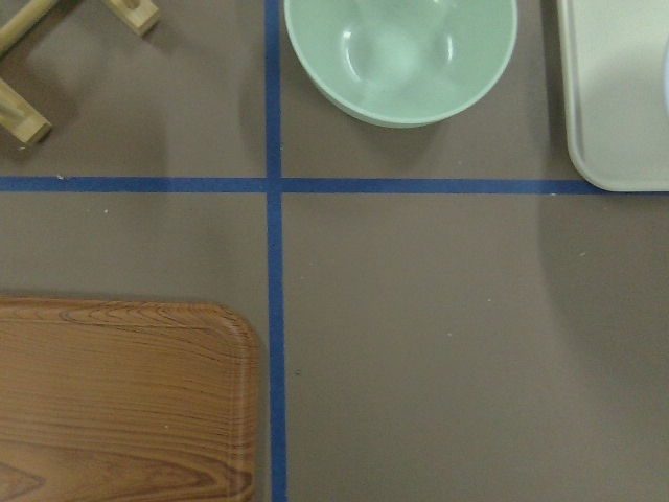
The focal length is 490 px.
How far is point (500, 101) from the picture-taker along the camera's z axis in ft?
1.09

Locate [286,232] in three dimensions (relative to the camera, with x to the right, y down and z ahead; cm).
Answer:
(-3.2, -1.3, 32.1)

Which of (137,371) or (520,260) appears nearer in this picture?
(137,371)

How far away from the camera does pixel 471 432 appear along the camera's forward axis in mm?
319

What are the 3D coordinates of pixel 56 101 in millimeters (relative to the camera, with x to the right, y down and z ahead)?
(-181, -99, 316)

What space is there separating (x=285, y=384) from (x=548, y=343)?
0.18 metres

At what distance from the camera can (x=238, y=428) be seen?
0.30 meters

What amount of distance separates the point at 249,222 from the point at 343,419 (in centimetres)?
14.3

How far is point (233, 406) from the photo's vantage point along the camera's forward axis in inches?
11.79

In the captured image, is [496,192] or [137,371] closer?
[137,371]

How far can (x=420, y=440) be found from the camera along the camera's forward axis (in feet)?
1.04

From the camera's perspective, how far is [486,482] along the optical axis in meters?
0.32

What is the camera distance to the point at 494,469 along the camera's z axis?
1.042ft

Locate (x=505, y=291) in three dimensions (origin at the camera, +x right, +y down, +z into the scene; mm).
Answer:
(116, 26, 328)

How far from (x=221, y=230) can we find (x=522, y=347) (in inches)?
8.47

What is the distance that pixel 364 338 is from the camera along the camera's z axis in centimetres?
32.0

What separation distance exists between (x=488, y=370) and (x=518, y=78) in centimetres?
20.0

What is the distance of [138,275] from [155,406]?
3.25 inches

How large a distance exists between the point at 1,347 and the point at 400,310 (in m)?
0.25

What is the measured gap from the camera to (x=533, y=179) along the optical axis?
33.3 centimetres
